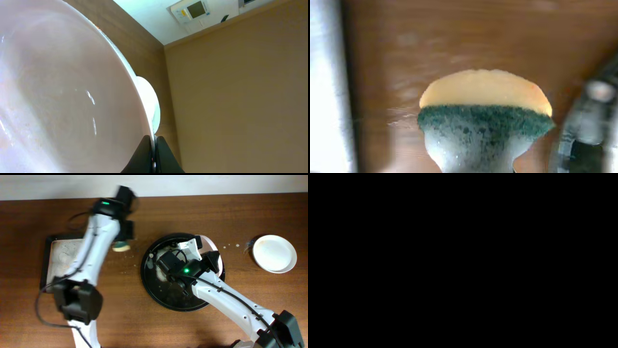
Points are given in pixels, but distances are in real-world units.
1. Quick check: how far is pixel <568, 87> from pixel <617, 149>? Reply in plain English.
I'd say 94 mm.
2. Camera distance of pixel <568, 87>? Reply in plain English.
238 mm from the camera.
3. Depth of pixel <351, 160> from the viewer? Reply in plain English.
Its depth is about 302 mm.
